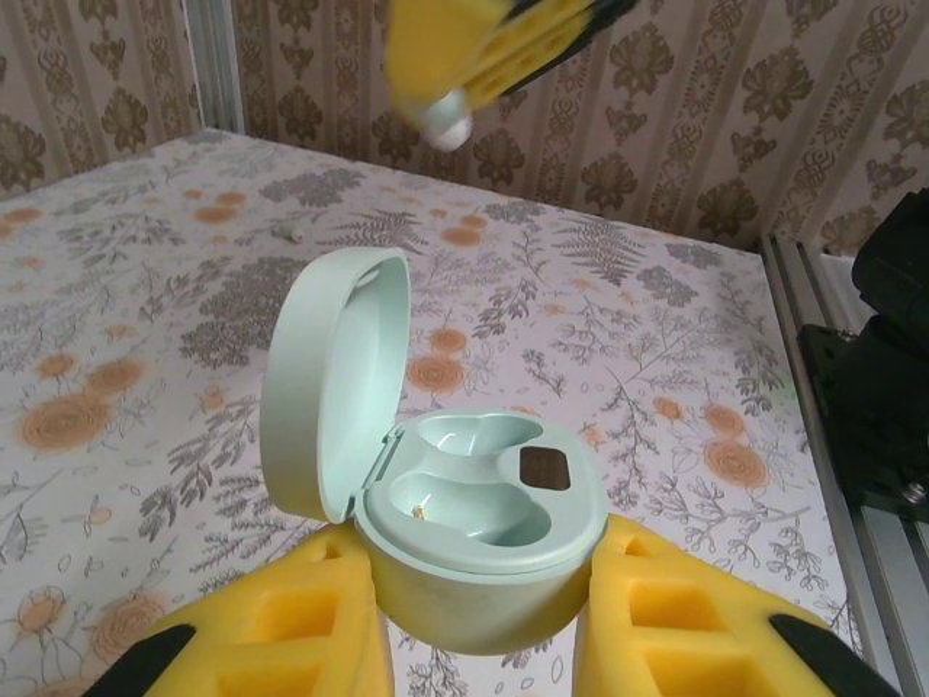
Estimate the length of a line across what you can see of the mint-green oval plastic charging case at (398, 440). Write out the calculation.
True size ~ 5.8 cm
Endpoints: (279, 316), (570, 619)
Size in pixels = sqrt((570 - 279)**2 + (619 - 316)**2) = 420 px
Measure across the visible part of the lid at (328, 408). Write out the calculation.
True size ~ 3.8 cm
Endpoints: (311, 515), (355, 249)
Size in pixels = sqrt((355 - 311)**2 + (515 - 249)**2) = 270 px
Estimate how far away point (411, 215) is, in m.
0.591
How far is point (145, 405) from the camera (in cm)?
33.6
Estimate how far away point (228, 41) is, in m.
0.730
